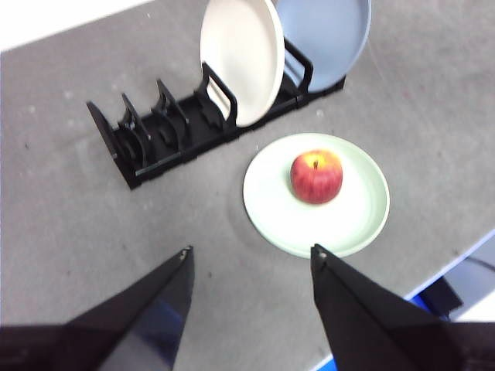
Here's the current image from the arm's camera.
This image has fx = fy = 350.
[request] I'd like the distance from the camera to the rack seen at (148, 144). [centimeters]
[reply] 50.8 centimeters.
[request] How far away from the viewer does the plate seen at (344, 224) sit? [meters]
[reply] 0.480 meters.
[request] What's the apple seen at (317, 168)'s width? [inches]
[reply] 2.8 inches.
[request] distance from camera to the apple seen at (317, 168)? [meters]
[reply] 0.470 meters.
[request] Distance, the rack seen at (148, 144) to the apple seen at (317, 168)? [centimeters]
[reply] 24.2 centimeters.
